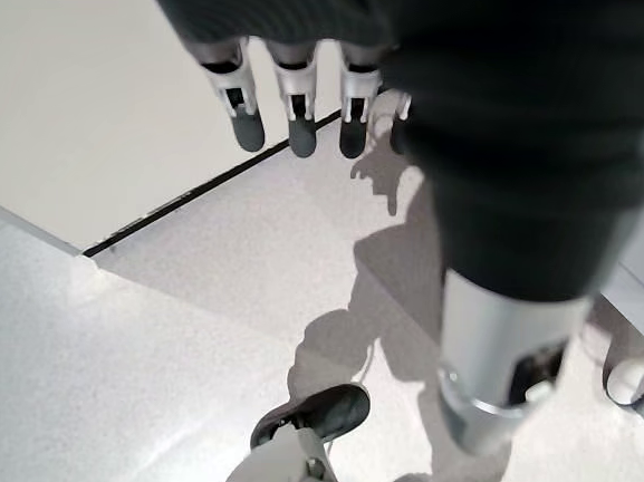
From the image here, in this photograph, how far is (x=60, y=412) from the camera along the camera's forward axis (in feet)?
1.754

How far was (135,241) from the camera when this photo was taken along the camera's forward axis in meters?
0.656

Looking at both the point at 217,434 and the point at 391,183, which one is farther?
the point at 391,183

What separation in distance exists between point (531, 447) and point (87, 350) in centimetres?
73.8

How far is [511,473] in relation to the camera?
504mm

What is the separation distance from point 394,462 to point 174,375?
0.379 m

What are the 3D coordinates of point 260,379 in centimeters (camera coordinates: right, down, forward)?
(-10.2, 23.1, 55.7)

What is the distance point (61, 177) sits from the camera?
1.631ft

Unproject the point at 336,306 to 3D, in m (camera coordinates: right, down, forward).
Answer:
(0.026, 0.118, 0.610)

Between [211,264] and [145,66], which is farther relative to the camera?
[211,264]

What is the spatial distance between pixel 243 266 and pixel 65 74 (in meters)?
0.357

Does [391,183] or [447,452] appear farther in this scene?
[391,183]

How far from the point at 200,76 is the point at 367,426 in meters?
0.581

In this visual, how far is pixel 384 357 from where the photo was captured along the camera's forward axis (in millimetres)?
574

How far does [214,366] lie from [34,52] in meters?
0.458

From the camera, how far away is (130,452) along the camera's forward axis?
0.512 meters

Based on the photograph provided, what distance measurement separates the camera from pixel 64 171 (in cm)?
49.2

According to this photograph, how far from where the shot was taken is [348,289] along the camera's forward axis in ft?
2.043

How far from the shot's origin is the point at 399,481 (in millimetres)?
501

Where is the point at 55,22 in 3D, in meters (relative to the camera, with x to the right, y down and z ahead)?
(-0.264, -0.214, 0.364)

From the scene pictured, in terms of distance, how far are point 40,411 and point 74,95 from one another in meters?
0.478
